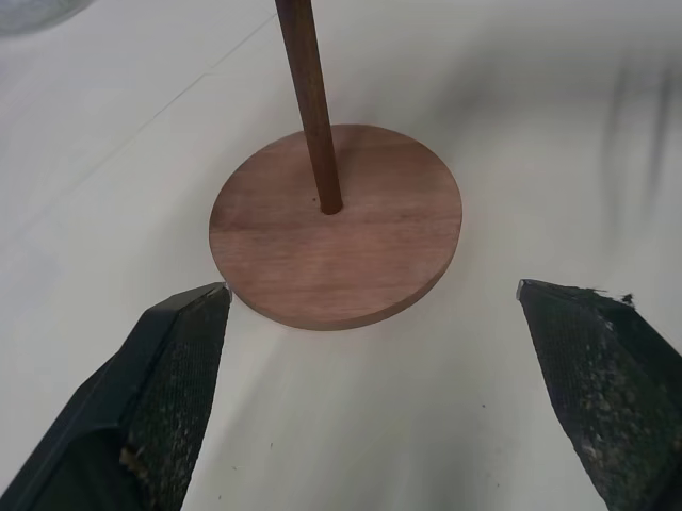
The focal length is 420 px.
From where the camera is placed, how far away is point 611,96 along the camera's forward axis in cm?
27.7

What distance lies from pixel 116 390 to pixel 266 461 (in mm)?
139

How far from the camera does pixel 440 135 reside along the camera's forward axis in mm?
276

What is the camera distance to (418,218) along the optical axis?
0.744 ft

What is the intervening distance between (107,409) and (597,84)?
1.111 feet

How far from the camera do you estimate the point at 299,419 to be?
189 millimetres

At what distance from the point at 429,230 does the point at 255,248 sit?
9.4 cm

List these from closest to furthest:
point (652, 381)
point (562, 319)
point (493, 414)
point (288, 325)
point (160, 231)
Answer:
point (652, 381), point (562, 319), point (493, 414), point (288, 325), point (160, 231)

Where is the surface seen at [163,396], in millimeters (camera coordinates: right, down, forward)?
(-28, 22, 66)

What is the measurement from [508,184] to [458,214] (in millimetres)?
46

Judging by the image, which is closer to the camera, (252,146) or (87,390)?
(87,390)

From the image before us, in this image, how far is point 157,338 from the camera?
0.07 m

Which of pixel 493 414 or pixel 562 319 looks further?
pixel 493 414

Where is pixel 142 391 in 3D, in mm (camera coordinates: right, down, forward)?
(-29, 19, 60)

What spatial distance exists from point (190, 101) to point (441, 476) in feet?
1.05

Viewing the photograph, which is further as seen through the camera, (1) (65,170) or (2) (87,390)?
(1) (65,170)

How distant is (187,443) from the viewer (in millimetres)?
75

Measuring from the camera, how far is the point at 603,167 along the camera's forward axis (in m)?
0.25

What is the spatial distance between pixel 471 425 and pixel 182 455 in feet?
0.45

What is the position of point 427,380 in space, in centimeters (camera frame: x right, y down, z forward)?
(3.9, 5.6, 19.1)

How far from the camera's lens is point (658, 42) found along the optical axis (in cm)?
30.3

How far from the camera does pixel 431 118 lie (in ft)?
0.94

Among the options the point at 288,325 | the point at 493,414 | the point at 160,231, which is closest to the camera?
the point at 493,414
